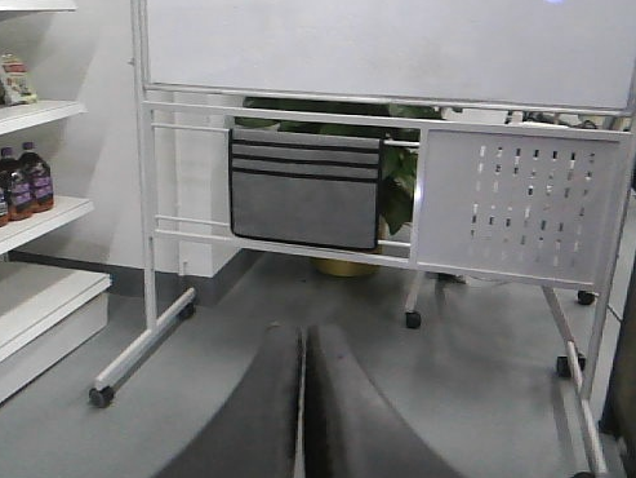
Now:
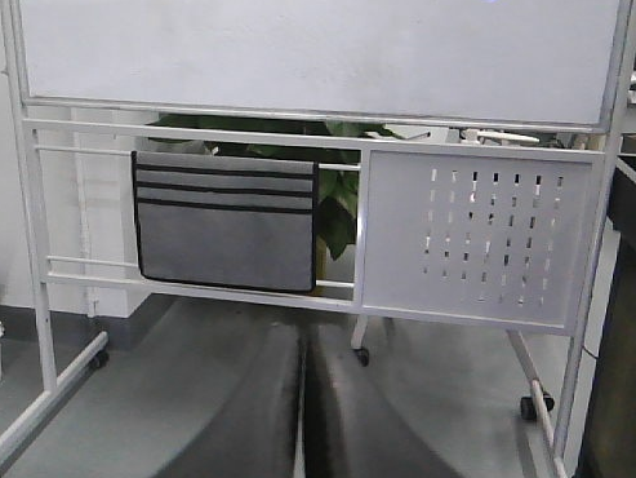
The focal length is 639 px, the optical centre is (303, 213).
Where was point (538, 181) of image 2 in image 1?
[573, 157]
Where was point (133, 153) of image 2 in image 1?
[231, 130]
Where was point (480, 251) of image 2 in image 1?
[521, 217]
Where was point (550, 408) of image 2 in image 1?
[582, 366]
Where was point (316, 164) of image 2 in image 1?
[382, 141]
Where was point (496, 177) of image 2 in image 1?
[536, 153]
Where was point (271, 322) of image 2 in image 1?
[334, 290]
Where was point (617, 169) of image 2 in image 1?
out of view
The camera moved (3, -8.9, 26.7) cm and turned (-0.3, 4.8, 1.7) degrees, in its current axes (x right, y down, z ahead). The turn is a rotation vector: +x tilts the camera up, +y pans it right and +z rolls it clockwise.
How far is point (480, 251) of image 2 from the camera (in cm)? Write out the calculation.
Same point in image 1: (521, 217)
Lens distortion: small
Corrected for the turn = (521, 217) rotated by (0.3, -4.8, -1.7) degrees = (463, 208)
Disparity in y = 208 - 251 = -43 px
Pixels from centre = 208 - 213 = -5 px
Depth = (focal length * move down - pixels from centre * move ahead) / disparity = (639 * (-8.9) - (-5) * 26.7) / (-43) = (-5687.1 - (-133.5)) / (-43) = -5553.6 / (-43) = 129.2 cm
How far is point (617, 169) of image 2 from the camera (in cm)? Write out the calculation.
Same point in image 1: out of view, so can't triangulate
Depth ~ 118.9 cm
